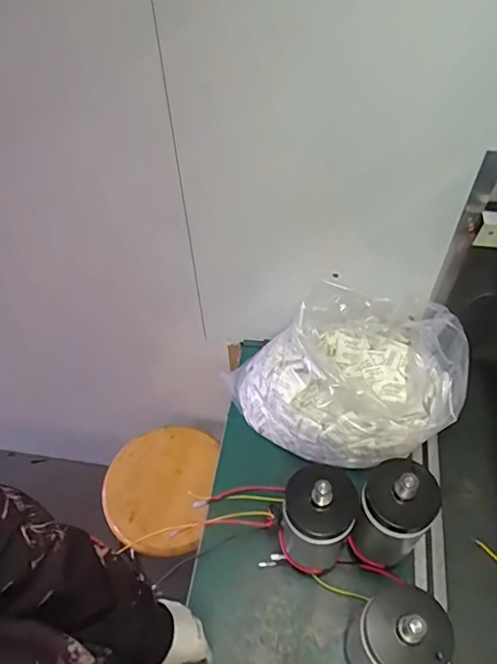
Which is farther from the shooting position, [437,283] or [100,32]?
[437,283]

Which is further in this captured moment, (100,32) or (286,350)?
(286,350)

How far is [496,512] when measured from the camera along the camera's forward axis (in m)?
0.72

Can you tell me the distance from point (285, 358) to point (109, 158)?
0.39 metres

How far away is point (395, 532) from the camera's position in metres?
0.55

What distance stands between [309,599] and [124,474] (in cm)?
53.4

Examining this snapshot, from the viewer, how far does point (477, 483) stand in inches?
29.69

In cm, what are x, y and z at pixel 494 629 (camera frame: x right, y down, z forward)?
(31.9, 38.6, 64.7)

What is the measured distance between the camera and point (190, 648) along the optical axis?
0.56 m

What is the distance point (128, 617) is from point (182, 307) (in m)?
0.45

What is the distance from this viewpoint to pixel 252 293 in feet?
2.76

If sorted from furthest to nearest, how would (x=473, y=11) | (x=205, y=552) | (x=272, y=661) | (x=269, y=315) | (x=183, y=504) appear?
(x=183, y=504)
(x=269, y=315)
(x=205, y=552)
(x=272, y=661)
(x=473, y=11)

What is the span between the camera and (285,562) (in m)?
0.68

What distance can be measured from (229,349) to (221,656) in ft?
1.59

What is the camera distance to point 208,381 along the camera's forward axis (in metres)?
1.00

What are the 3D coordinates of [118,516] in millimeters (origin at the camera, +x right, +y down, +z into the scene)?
(-268, 379, 1028)

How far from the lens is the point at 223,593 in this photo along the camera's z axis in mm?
670

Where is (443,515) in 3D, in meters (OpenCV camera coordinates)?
(0.280, 0.264, 0.721)

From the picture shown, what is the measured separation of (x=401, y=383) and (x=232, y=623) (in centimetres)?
42.2

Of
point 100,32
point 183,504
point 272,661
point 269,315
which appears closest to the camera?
point 100,32

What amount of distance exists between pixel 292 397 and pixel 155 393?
359 millimetres

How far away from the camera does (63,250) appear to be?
580 mm

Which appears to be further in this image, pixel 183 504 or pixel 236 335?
pixel 183 504
